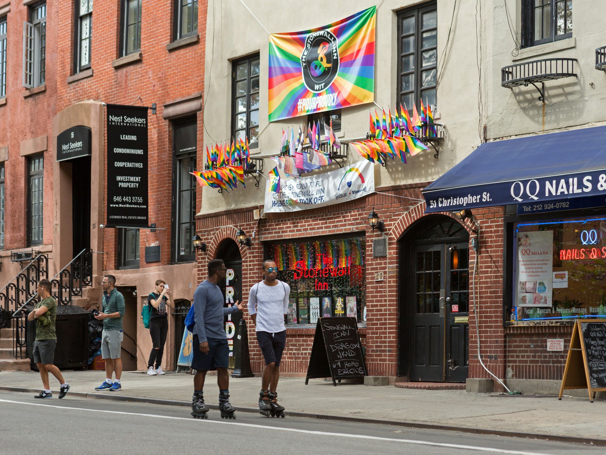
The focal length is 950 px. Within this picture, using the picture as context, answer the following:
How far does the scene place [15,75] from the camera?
25032 millimetres

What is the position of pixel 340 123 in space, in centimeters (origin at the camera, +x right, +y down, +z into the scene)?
(63, -176, 1609)

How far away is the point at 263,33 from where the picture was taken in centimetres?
1765

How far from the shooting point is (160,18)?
20248 mm

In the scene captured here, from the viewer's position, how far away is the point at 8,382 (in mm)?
16920

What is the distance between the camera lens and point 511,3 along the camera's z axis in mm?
13397

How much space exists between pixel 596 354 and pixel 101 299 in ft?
41.8

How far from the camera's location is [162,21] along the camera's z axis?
66.2 feet

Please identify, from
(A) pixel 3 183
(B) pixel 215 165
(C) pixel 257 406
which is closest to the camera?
(C) pixel 257 406

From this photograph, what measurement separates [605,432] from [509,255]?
457 centimetres

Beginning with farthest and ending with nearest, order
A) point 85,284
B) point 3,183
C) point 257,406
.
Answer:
point 3,183
point 85,284
point 257,406

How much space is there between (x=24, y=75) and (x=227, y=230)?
372 inches

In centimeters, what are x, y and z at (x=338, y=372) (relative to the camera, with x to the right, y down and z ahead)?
(55, 224, 1467)

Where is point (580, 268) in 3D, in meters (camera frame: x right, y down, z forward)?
(3.70, 0.54, 12.56)

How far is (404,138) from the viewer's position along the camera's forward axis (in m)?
14.3

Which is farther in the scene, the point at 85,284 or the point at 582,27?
the point at 85,284

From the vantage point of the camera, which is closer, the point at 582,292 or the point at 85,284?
the point at 582,292

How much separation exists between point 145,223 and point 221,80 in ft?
11.5

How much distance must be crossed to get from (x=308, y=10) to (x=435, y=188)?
5399 millimetres

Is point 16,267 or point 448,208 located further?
point 16,267

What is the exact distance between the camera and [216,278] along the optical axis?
423 inches

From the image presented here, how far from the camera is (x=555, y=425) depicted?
9.46m

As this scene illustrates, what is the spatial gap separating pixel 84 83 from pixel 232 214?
6.49m
